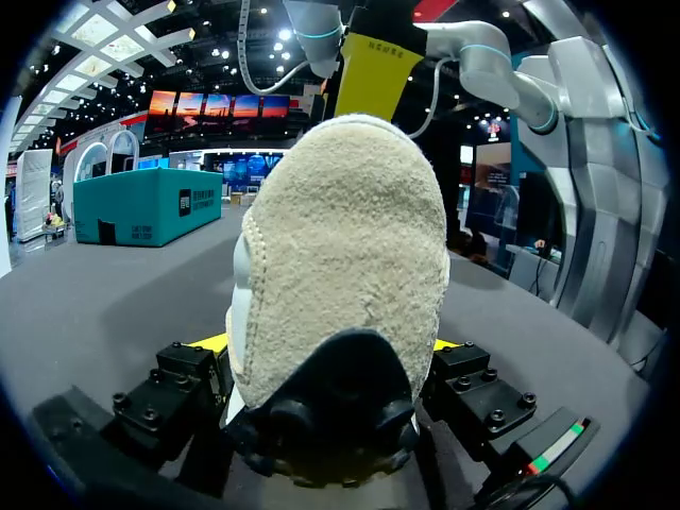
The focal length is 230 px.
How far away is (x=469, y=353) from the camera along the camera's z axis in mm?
68

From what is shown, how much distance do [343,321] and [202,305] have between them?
177 millimetres

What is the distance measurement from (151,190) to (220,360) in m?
0.366

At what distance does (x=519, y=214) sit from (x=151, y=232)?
5.204ft

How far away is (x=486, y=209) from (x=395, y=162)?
4.314 meters

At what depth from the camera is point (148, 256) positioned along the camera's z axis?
0.263 m

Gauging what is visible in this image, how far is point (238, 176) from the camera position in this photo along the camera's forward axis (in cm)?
552.3

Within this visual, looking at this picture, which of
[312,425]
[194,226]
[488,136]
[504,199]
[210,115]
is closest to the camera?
[312,425]

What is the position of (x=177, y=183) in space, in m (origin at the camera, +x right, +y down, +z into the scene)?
(-0.301, -0.138, 0.345)

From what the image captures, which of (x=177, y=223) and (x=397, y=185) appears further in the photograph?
(x=177, y=223)

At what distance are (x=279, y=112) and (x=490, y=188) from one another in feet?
17.903

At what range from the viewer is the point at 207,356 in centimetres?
6.5

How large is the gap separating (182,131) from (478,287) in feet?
23.334

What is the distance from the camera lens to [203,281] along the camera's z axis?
22.4 cm

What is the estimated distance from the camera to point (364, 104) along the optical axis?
0.067 m

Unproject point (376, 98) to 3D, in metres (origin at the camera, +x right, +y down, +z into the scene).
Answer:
(0.015, -0.054, 0.064)

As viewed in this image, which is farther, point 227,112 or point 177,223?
point 227,112

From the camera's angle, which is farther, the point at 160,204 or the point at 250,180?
the point at 250,180

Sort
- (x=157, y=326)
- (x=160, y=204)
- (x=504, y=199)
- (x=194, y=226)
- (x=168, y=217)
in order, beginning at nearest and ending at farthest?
1. (x=157, y=326)
2. (x=160, y=204)
3. (x=168, y=217)
4. (x=194, y=226)
5. (x=504, y=199)

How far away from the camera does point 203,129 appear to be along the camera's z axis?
15.578 feet

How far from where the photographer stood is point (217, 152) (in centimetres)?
511.2

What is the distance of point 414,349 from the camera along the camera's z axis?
56 mm

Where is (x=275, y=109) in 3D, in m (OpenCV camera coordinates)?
(-1.585, -3.975, 5.129)
